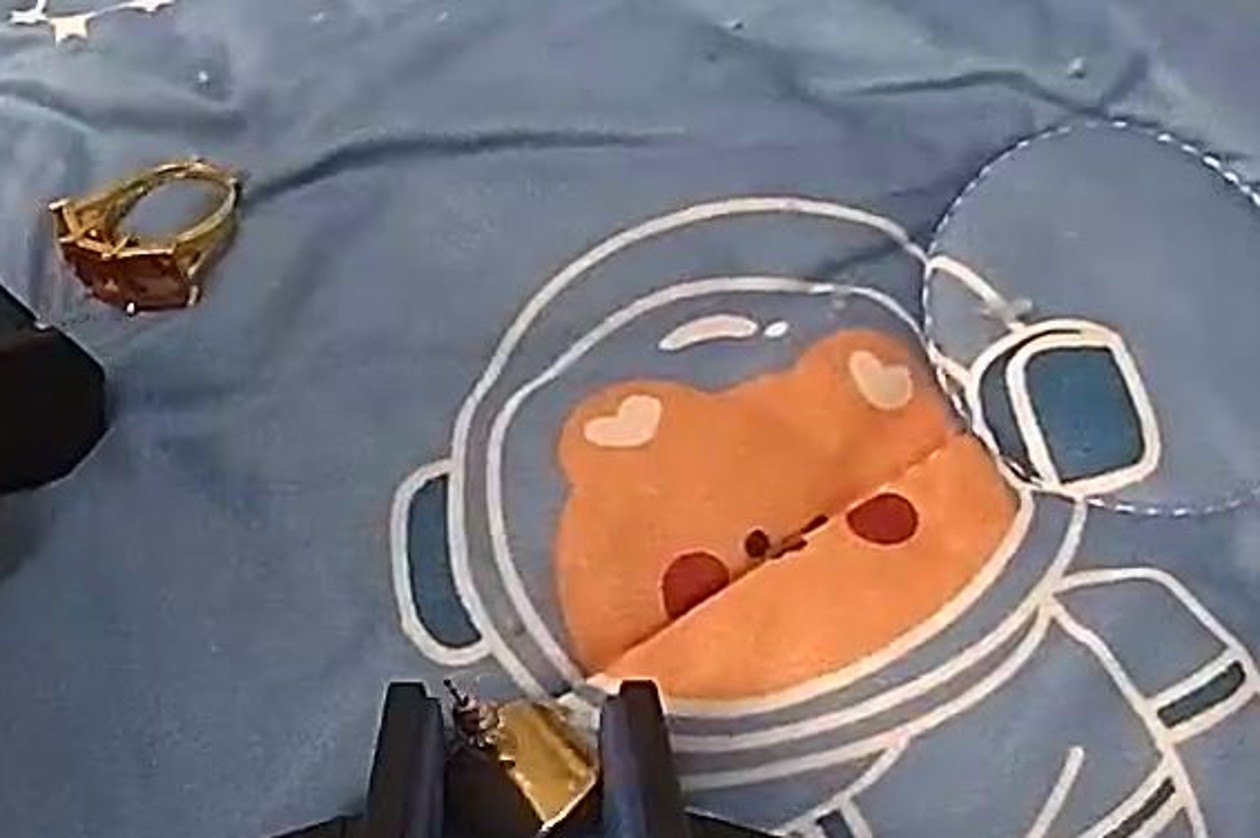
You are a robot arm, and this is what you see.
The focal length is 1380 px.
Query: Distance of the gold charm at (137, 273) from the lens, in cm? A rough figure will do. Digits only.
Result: 17
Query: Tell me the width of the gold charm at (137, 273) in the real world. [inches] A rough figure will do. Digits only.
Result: 1
